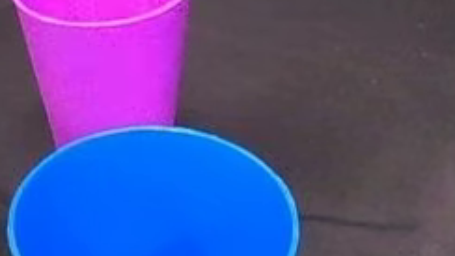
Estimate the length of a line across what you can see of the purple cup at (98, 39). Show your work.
Real size ≈ 5.4 cm
Edge pixels: (29, 52), (185, 23)
Apparent size = √((185 - 29)² + (52 - 23)²) = 159 px
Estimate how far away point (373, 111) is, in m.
0.324
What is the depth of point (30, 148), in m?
0.313
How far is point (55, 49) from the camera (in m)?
0.245
